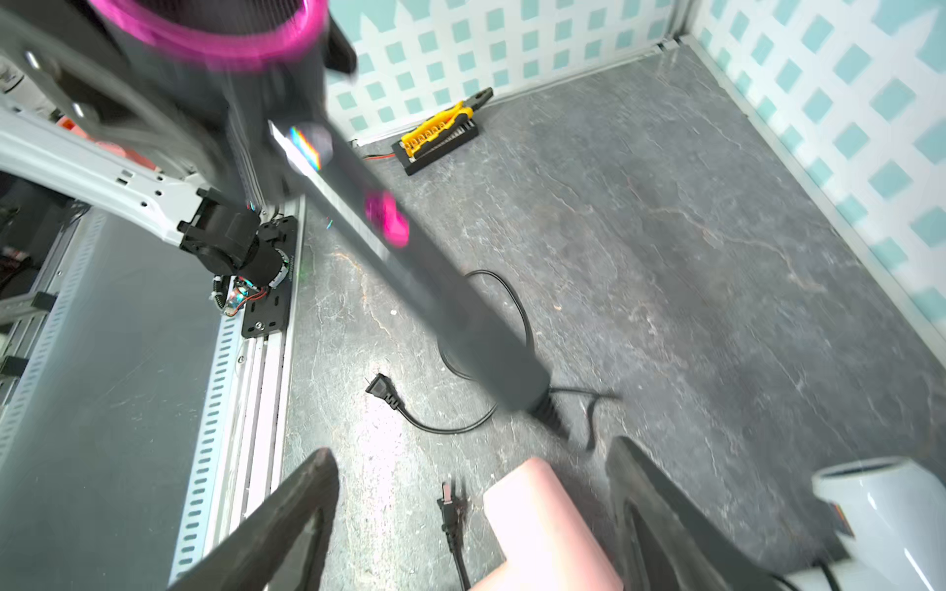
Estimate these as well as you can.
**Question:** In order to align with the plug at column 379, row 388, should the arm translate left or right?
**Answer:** Left.

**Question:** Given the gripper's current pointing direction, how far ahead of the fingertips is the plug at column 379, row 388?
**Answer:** ~10.2 in.

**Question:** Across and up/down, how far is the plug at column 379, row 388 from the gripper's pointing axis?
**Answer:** Left by 4.4 in; down by 8.2 in.

